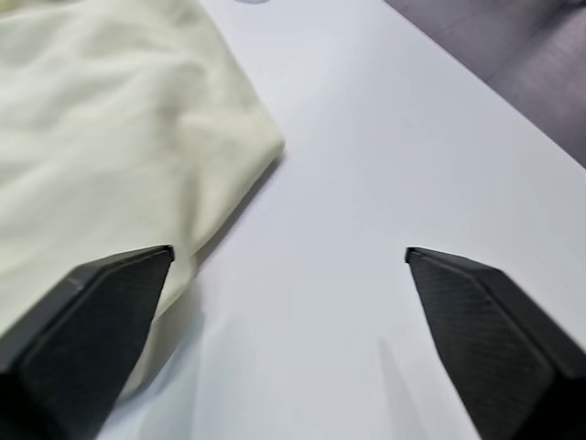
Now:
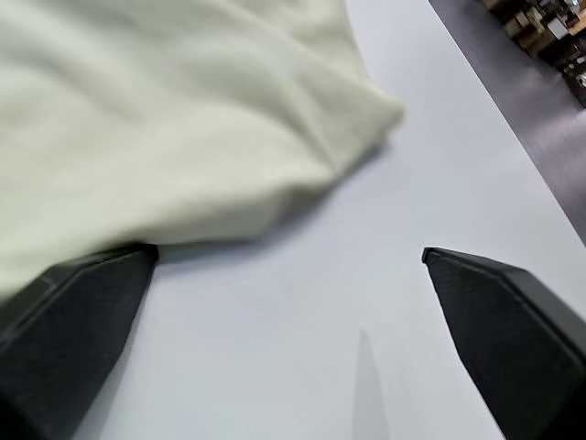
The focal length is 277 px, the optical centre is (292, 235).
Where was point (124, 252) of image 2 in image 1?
on the gripper
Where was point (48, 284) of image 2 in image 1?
on the gripper
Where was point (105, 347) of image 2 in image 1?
on the gripper
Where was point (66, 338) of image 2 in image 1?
on the gripper
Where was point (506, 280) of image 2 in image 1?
on the gripper
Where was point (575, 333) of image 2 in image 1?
on the gripper
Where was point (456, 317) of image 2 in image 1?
on the gripper
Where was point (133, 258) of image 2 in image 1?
on the gripper
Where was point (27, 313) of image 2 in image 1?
on the gripper
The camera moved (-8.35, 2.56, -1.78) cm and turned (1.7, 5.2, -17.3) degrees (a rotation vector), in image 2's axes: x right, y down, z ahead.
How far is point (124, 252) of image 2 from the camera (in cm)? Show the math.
In image 1: it moves with the camera, so can't triangulate
Depth ~ 8.5 cm
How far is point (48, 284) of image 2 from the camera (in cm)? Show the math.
In image 1: it moves with the camera, so can't triangulate
Depth ~ 5.9 cm
